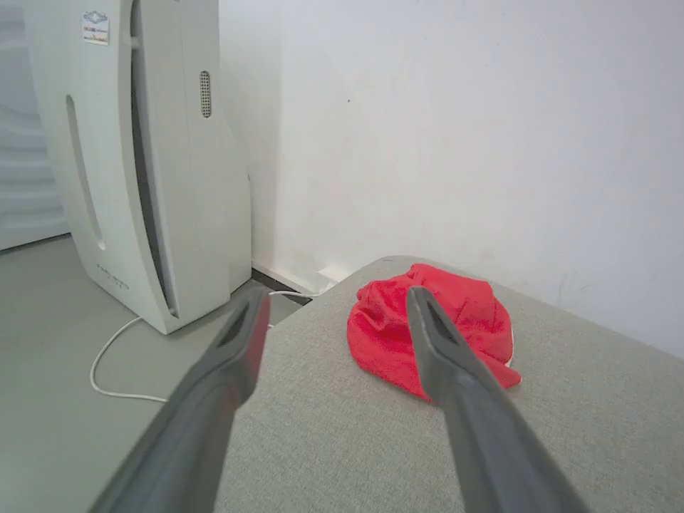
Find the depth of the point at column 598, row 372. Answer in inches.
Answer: 14.5 inches
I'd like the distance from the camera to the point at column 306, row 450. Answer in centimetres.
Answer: 27.9 centimetres
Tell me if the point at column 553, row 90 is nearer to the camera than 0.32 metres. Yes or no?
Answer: no
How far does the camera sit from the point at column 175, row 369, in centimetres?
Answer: 80.0 centimetres
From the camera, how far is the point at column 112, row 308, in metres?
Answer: 0.972 metres
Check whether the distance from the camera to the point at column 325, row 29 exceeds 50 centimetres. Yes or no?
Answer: yes
